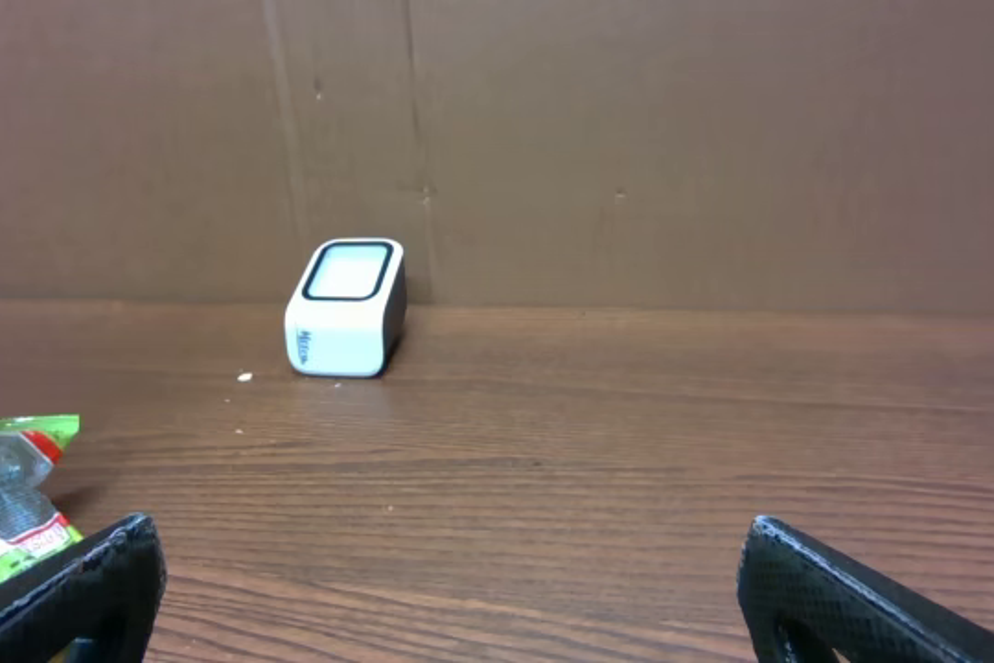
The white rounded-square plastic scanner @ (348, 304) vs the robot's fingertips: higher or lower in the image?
higher
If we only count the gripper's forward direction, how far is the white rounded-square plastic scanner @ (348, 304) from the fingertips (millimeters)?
409
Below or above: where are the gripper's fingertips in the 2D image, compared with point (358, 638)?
above
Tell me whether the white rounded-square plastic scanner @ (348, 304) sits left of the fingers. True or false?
true
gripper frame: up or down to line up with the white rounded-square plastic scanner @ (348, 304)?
down
